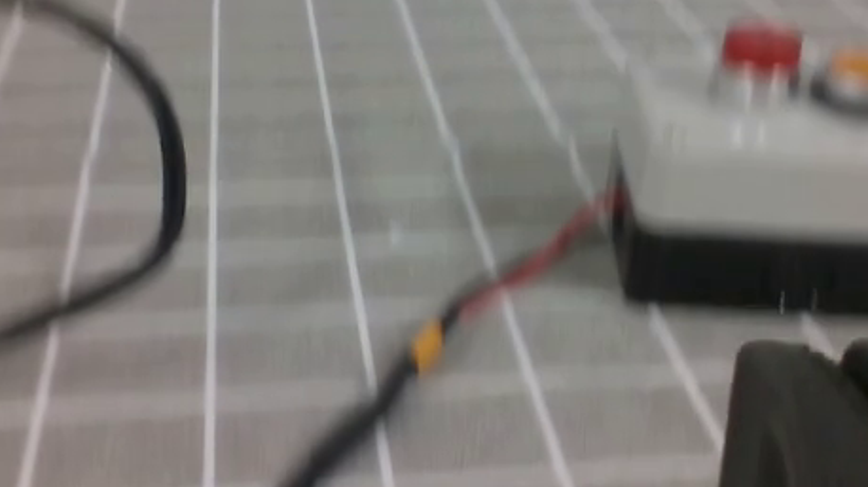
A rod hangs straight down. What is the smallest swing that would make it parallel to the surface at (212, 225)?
Approximately 90°
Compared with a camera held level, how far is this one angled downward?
Approximately 35°
